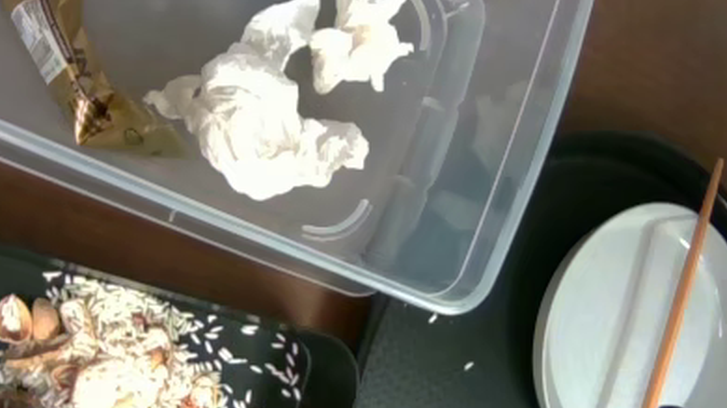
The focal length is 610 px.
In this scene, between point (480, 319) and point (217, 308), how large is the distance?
15.7 cm

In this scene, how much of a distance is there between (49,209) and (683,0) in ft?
1.427

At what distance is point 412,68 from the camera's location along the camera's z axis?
0.339 m

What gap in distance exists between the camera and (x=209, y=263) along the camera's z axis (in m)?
0.297

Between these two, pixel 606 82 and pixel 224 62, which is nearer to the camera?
pixel 224 62

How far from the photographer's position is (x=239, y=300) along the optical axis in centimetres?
30.3

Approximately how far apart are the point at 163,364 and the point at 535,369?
216 mm

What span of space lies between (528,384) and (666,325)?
102 mm

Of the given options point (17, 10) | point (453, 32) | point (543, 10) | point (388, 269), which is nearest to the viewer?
point (17, 10)

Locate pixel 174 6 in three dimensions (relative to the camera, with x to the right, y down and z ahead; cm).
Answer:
(-8.9, -9.3, 28.7)

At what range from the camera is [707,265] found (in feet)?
1.394

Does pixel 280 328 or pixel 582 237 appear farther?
pixel 582 237

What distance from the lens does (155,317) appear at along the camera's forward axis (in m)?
0.281

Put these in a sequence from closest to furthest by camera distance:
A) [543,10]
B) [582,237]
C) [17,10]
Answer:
1. [17,10]
2. [543,10]
3. [582,237]

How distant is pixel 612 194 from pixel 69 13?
0.333 meters

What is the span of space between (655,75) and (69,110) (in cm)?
37.5

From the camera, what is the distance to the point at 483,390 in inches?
14.18

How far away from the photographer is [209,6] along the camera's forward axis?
29.4 cm

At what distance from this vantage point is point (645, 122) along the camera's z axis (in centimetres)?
42.4

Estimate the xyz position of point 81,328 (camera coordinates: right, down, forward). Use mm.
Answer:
(-125, 56, 264)

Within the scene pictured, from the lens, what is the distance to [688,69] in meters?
0.442

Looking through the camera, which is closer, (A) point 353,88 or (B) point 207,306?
(B) point 207,306

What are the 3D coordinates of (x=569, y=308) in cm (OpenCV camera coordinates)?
(13.2, 6.7, 38.6)
